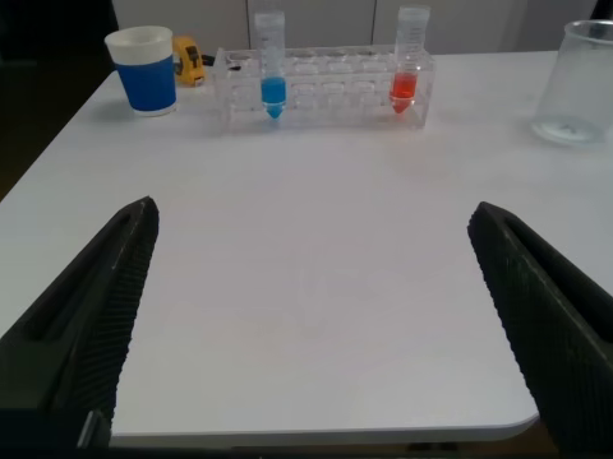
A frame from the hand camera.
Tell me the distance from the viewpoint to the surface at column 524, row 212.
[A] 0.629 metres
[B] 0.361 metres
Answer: B
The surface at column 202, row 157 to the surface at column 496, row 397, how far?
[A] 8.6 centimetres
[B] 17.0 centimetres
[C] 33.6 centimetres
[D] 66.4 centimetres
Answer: C
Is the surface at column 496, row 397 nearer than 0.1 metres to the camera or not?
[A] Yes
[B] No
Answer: B
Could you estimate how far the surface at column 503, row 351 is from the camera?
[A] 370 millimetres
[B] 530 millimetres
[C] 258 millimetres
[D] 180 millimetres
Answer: C
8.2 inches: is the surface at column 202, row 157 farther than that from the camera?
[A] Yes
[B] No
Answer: A
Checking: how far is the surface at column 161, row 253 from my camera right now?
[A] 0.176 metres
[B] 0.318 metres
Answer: B
